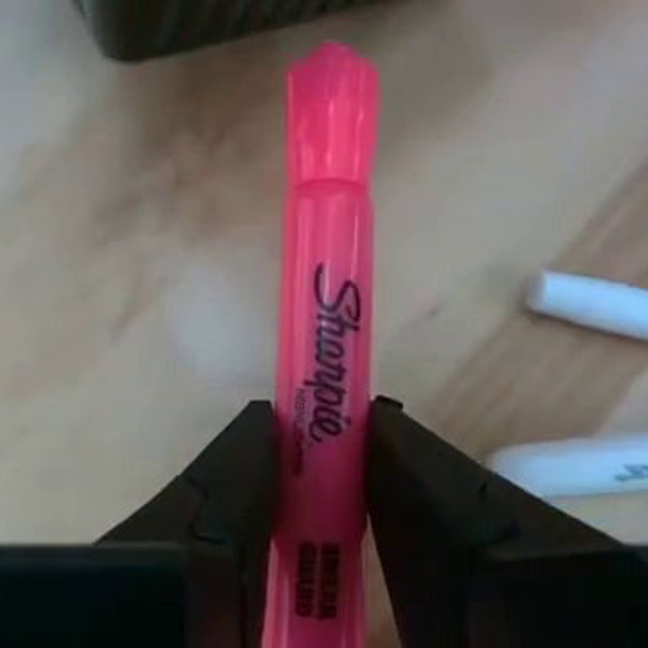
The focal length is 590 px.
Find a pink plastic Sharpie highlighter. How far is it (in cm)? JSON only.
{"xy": [314, 609], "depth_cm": 8.9}
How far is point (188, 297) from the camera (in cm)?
12.3
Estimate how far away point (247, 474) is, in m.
0.075
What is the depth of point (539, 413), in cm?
12.0
